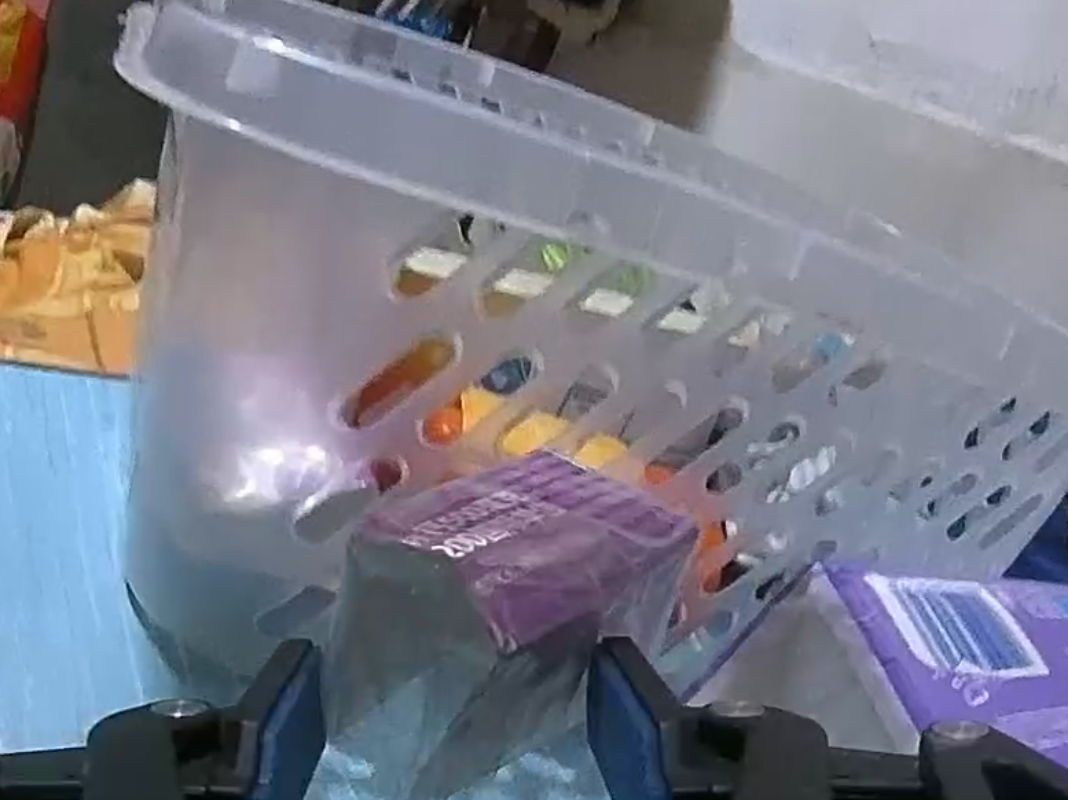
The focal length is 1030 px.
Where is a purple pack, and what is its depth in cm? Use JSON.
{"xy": [480, 586], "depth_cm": 15.1}
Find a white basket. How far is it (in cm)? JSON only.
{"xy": [366, 195], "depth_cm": 16.7}
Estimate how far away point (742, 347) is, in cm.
19.2
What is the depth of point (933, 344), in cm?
20.1
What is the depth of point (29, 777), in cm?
9.1
